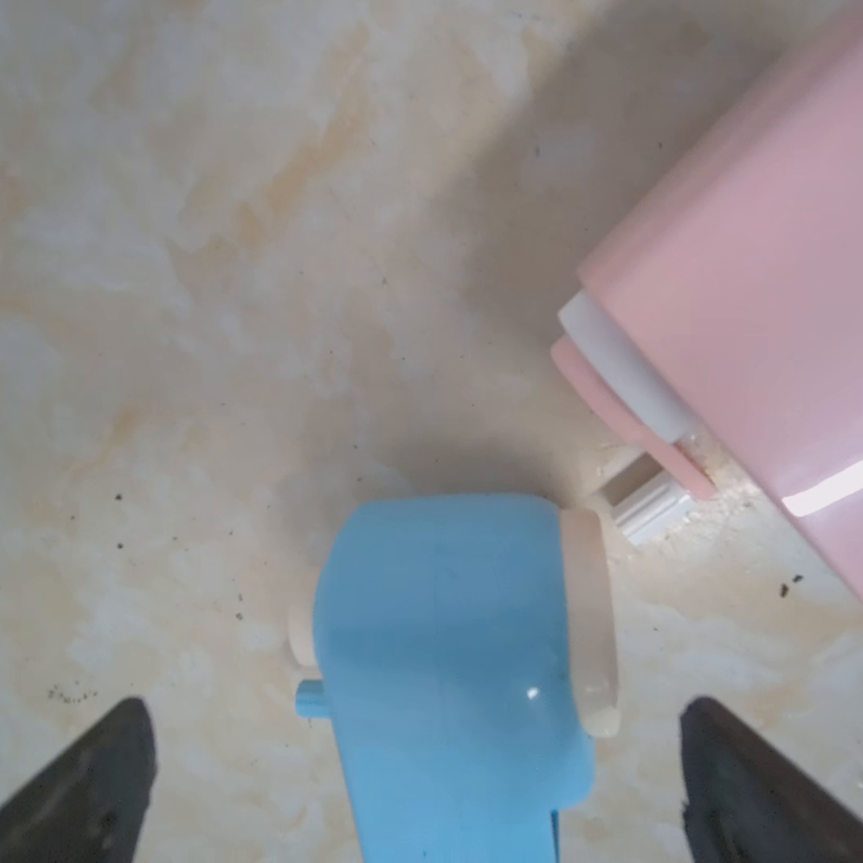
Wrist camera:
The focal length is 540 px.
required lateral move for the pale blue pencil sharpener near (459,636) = Right.
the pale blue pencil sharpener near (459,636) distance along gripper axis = 1.6 cm.
